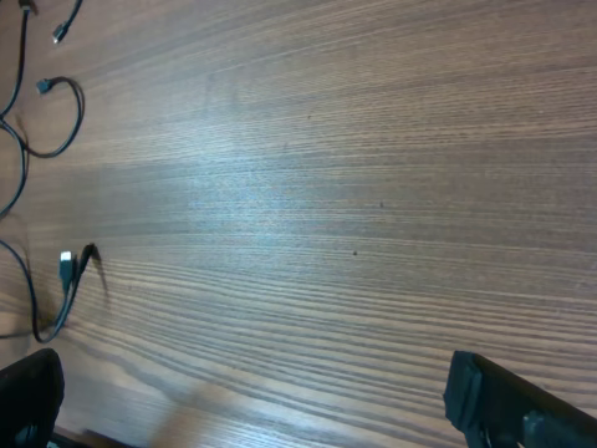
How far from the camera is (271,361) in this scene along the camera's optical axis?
39.0 centimetres

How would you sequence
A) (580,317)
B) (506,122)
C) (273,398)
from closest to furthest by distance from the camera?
1. (580,317)
2. (506,122)
3. (273,398)

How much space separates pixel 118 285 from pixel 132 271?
0.093 feet

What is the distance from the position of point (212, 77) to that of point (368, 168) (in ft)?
0.705

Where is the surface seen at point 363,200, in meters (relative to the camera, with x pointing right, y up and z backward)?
(0.058, 0.021, -0.369)

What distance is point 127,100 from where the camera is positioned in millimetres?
504

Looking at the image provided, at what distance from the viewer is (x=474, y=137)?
339mm

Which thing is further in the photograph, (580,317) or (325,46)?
(325,46)

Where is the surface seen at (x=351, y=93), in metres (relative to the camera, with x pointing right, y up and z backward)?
(0.049, 0.122, -0.383)

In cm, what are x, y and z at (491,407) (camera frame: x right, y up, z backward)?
(3.8, -3.7, -8.3)

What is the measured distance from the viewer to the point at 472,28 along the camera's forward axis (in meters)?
0.348

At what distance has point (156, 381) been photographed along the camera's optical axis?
1.451ft

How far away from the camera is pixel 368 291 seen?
0.360m

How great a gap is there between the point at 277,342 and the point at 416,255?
0.500 feet

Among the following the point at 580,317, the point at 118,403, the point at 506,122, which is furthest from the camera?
the point at 118,403

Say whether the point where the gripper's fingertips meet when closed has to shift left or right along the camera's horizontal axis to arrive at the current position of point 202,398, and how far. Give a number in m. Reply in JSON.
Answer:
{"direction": "left", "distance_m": 0.093}

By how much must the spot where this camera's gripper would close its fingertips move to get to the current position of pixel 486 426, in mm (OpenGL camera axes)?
(47, -7, 8)

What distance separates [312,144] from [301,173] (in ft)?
0.097

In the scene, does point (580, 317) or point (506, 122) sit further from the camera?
point (506, 122)

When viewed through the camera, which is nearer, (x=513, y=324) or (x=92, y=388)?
(x=513, y=324)

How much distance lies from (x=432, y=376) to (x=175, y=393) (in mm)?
267

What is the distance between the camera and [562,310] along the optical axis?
0.305 m

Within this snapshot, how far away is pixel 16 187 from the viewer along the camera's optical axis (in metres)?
0.585

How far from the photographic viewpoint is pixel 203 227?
436mm

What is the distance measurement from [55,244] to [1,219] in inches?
5.71

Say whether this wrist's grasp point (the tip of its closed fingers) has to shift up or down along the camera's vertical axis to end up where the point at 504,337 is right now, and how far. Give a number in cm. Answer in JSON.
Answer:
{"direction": "down", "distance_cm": 5.1}

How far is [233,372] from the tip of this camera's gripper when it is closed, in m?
0.336
